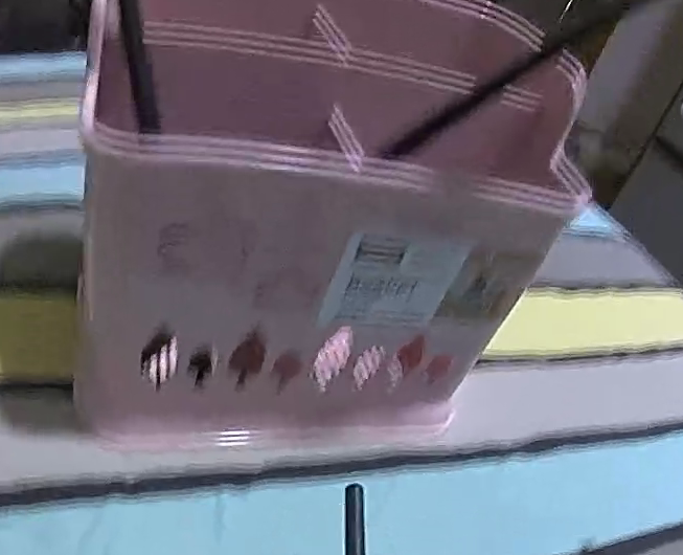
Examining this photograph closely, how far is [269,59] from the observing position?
0.180 metres

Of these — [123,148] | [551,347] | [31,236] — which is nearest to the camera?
[123,148]

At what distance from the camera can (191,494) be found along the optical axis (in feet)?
0.621

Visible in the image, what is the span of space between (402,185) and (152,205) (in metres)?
0.062

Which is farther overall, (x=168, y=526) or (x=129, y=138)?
(x=168, y=526)

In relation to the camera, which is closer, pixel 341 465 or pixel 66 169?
pixel 341 465

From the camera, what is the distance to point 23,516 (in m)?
0.166

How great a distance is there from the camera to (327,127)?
7.75 inches

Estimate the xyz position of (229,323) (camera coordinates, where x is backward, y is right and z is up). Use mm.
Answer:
(-186, -33, -13)

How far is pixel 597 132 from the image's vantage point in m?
2.907

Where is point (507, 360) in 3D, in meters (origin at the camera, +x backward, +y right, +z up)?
(-0.288, 0.076, -0.037)

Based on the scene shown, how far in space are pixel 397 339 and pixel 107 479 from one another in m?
0.104

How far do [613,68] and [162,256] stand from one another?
3.115 m

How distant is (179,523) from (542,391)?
0.567 ft

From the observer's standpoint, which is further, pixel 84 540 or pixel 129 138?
pixel 84 540

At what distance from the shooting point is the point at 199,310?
0.592ft

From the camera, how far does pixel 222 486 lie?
0.195 m

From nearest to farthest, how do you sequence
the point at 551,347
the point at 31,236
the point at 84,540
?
the point at 84,540
the point at 31,236
the point at 551,347

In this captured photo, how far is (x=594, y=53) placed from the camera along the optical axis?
284.6 cm

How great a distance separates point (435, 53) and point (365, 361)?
0.398ft

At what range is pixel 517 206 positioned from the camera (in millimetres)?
179

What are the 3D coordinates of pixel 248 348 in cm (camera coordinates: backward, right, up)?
(-19.5, -2.8, -2.1)

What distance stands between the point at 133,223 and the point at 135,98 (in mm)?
39
